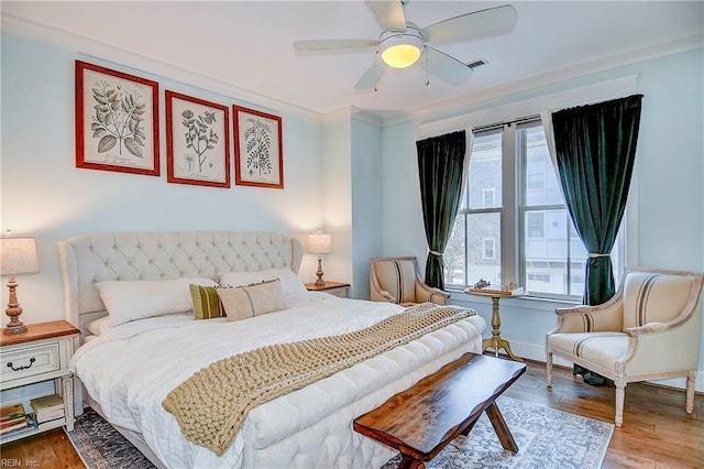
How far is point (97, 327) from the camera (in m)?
2.753
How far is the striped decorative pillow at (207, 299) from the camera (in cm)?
289.6
